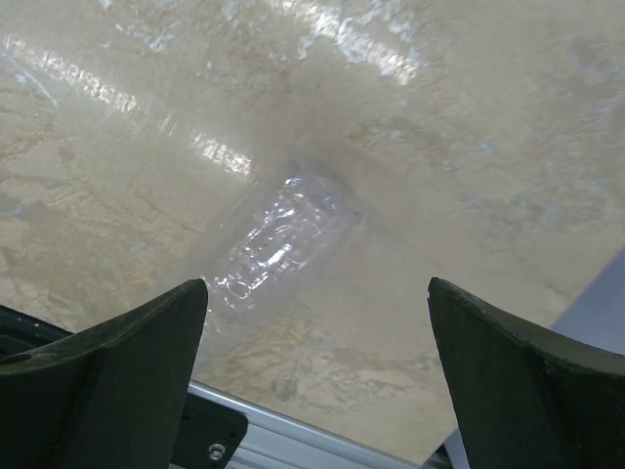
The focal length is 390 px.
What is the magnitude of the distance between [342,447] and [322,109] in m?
0.281

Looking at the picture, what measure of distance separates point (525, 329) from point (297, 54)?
0.186 m

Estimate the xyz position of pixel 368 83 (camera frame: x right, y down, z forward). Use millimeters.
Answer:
(28, -90, 221)

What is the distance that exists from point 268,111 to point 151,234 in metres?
0.112

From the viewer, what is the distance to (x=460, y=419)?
116 mm

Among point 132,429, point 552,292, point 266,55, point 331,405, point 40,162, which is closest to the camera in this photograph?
point 132,429

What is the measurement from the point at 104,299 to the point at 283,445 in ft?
0.627

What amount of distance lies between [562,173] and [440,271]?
99mm

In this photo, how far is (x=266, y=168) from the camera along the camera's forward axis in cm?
23.9

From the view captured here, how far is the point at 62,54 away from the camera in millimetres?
211

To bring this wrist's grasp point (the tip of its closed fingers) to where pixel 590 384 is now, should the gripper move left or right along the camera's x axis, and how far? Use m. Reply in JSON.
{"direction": "right", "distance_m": 0.044}

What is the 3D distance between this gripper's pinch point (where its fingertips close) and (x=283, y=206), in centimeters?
10.9

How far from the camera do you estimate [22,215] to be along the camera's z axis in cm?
24.8

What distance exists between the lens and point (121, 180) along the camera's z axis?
0.240 metres

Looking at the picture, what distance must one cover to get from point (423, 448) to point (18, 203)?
0.369m

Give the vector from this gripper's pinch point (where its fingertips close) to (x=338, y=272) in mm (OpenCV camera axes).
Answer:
(14, 4, 120)

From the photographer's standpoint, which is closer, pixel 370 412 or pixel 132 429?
pixel 132 429

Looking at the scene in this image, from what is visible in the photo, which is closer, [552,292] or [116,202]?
[116,202]

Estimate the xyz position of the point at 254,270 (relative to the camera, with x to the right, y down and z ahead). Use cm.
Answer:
(-4.6, 2.1, 26.7)

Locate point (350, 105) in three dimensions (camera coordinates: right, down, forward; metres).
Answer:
(0.018, -0.079, 0.225)

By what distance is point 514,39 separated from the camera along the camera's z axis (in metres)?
0.213

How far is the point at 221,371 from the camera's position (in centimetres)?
30.1

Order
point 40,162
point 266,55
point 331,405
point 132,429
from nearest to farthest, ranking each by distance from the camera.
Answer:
point 132,429
point 266,55
point 40,162
point 331,405

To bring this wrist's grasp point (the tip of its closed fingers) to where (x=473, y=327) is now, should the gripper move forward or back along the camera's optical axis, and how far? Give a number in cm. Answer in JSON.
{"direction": "back", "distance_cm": 4.3}

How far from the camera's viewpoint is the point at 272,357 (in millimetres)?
297

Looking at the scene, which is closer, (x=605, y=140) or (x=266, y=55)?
(x=266, y=55)

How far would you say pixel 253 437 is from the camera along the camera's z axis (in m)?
0.326
